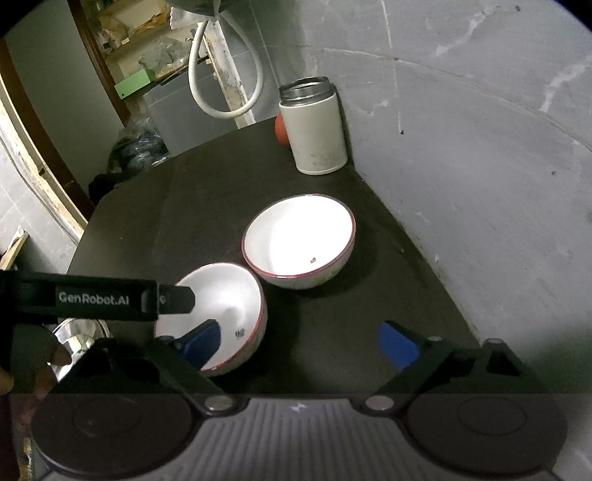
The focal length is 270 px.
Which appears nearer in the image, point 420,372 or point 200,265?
point 420,372

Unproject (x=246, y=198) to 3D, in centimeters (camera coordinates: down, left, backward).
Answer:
(-6.9, 6.8, -32.8)

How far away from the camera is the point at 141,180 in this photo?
0.484 m

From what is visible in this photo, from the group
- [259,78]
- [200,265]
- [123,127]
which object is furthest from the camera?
[123,127]

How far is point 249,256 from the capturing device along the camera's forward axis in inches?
8.10

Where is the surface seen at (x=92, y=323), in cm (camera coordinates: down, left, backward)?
(6.8, 20.6, -20.6)

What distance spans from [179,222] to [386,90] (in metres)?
0.289

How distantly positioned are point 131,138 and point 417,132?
6.244ft

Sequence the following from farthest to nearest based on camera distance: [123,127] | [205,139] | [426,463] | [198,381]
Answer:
[123,127] → [205,139] → [198,381] → [426,463]

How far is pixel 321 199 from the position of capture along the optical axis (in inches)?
9.00

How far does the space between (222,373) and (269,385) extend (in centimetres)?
3.4

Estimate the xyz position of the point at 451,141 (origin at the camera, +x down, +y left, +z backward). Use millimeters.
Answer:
(-63, -84, -129)

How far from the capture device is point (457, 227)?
0.513ft

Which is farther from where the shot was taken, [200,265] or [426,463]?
[200,265]

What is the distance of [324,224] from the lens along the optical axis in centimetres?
22.1

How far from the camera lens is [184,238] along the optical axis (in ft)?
1.008

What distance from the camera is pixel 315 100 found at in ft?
0.847

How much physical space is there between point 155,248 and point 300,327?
0.223 metres

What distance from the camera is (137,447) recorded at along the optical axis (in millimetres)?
35

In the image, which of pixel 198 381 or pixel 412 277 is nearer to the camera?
pixel 198 381

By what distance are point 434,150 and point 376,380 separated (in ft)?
0.496

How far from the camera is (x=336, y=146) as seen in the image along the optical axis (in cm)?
30.2

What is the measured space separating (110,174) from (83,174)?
0.348 metres
